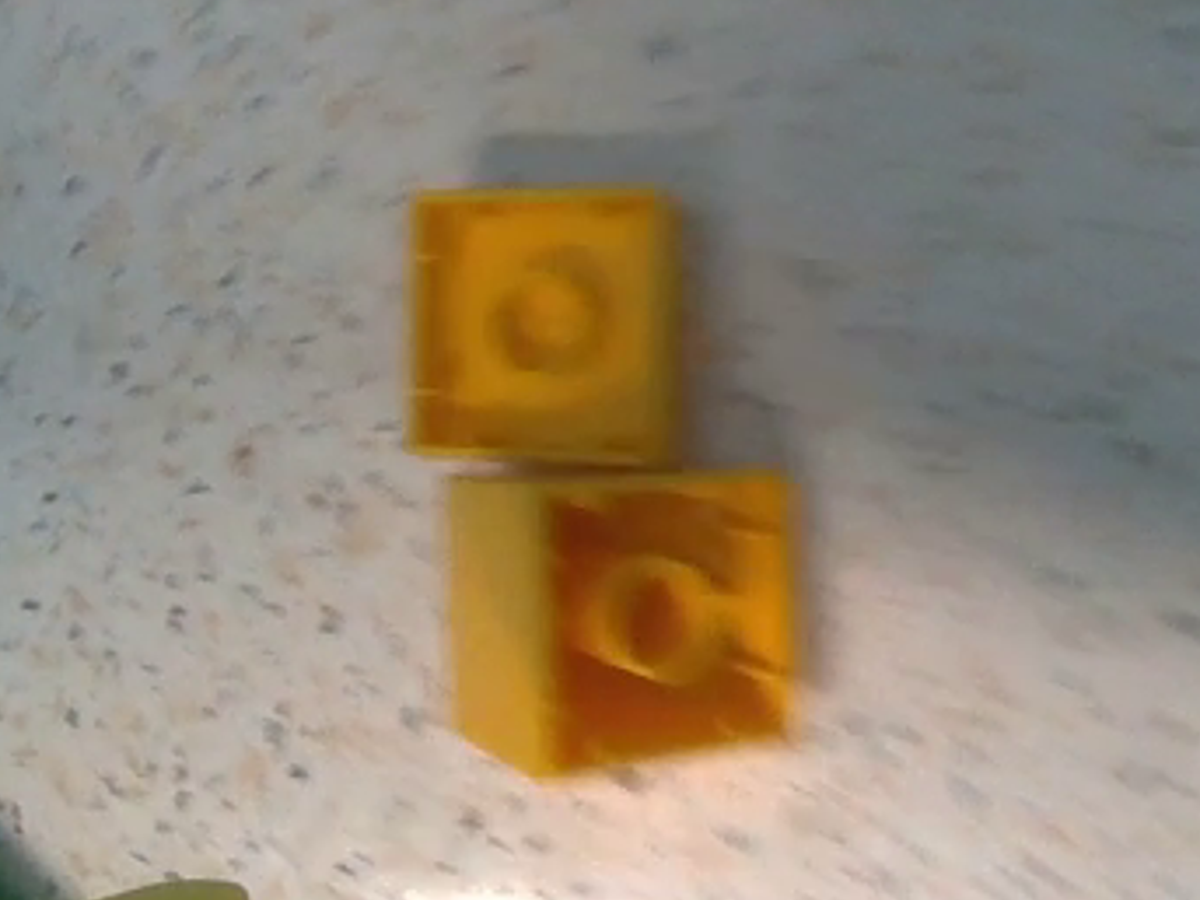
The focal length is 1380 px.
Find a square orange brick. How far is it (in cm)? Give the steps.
Pixel: (551, 358)
Edge pixels: (414, 327), (680, 327)
Size in pixels = 680 - 414 = 266 px
Actual size ≈ 3.3 cm
Distance from the camera = focal length * actual size / size in pixels = 1380 * 3.3 / 266 = 17.1 cm
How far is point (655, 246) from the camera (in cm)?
15.7
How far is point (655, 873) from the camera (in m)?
0.17
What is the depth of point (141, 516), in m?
0.19
